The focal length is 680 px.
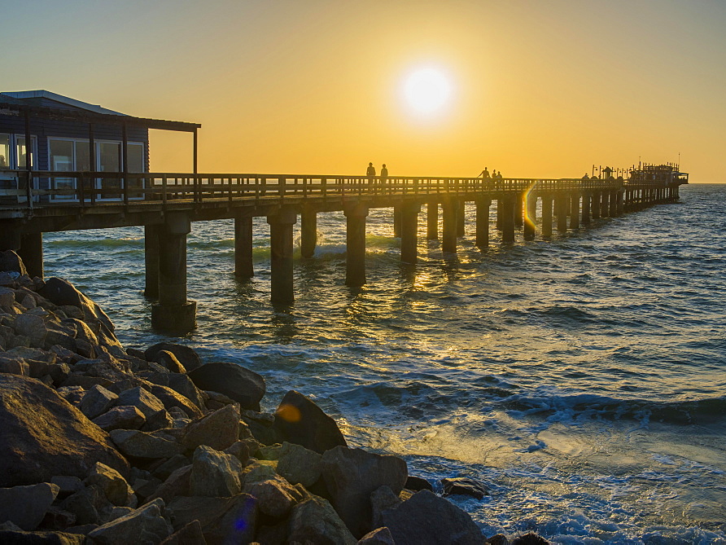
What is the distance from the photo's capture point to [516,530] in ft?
26.7

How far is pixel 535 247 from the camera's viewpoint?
161 ft

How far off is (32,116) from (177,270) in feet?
17.4

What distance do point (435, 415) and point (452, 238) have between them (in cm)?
2779

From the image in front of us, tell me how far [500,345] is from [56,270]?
25374 millimetres

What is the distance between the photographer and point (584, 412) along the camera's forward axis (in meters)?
13.0

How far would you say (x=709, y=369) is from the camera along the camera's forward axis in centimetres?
1657

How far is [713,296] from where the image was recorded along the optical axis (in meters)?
28.4

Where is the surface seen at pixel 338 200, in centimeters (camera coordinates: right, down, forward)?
(-97, -278, 2649)

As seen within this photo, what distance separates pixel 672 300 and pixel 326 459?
2360cm

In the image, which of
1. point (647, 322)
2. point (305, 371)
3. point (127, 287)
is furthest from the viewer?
point (127, 287)

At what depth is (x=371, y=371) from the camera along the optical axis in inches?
598

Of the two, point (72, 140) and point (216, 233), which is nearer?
point (72, 140)

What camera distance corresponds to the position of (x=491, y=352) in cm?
1748

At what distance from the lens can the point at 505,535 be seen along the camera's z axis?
25.9 ft

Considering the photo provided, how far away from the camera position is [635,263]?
4042 cm

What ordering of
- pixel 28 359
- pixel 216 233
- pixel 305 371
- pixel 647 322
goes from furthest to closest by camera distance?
pixel 216 233, pixel 647 322, pixel 305 371, pixel 28 359

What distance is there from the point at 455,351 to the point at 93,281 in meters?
19.2

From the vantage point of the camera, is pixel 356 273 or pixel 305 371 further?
pixel 356 273

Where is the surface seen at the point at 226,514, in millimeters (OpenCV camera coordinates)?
(-1140, 2020, 5688)

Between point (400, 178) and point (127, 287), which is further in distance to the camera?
point (400, 178)

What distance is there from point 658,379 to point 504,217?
34.2 m

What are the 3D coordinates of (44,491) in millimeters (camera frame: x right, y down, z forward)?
(-2384, 1638, 5063)
